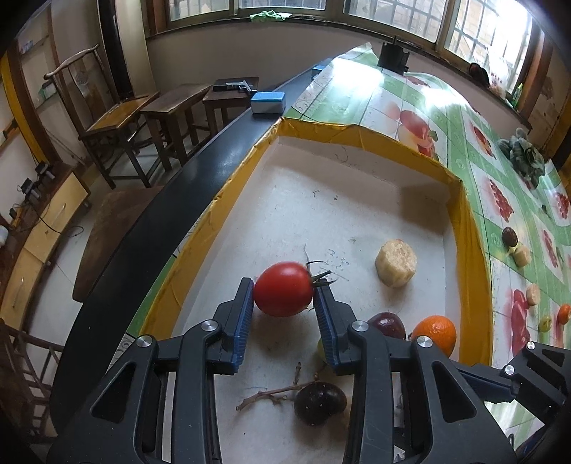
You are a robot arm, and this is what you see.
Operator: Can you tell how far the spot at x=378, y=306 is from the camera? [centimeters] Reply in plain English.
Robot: The camera is separated from the spot at x=378, y=306 by 13 cm.
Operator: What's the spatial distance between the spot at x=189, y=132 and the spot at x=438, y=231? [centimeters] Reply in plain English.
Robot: The direct distance between the spot at x=189, y=132 and the spot at x=438, y=231 works out to 152 cm.
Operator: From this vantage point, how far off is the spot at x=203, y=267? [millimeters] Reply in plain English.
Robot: The spot at x=203, y=267 has a depth from the camera of 129 mm.
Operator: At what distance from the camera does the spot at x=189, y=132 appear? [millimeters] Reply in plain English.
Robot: From the lens, the spot at x=189, y=132 is about 1278 mm away.
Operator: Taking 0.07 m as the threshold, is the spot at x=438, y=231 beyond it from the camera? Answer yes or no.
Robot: yes
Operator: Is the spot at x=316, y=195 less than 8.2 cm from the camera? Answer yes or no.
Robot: no
